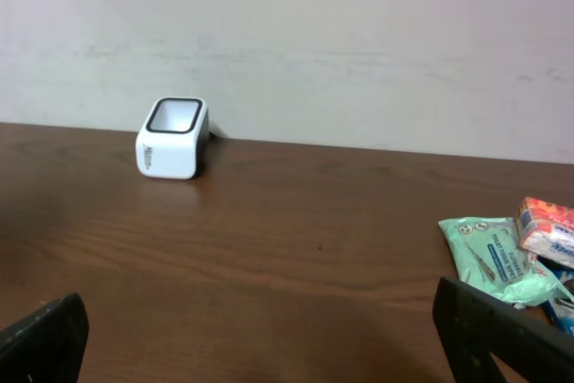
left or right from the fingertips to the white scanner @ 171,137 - Left
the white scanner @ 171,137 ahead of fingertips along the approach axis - 38.8 centimeters
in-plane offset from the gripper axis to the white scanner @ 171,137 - Left by 11.2 centimeters, down by 6.0 centimeters
